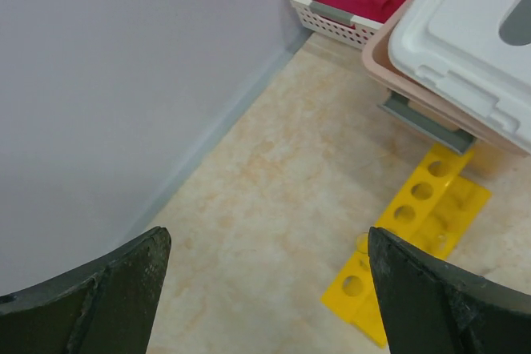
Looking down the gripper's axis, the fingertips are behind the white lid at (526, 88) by 6.5in.
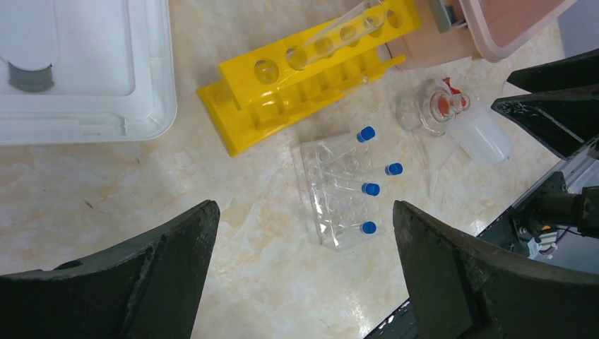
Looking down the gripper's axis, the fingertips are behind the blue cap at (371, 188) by 4.2in.
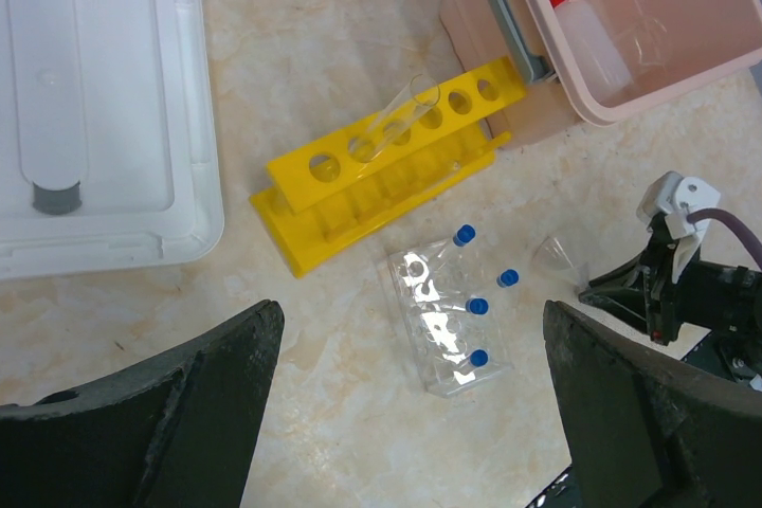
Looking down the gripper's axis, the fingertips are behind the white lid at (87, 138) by 7.9in.
